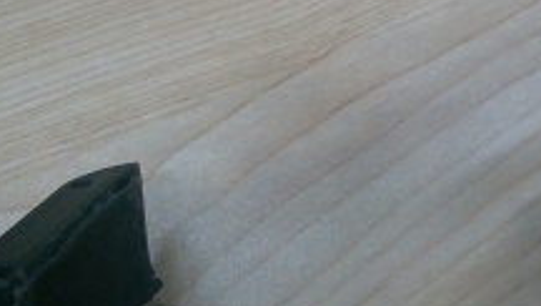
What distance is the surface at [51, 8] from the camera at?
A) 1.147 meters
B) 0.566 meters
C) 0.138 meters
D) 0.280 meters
C) 0.138 meters
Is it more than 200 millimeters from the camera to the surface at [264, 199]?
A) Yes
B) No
B) No
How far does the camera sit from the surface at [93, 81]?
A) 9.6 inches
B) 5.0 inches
B) 5.0 inches
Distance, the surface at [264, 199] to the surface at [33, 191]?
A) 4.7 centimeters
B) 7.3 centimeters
A) 4.7 centimeters
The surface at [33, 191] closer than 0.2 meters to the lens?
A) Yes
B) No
A) Yes
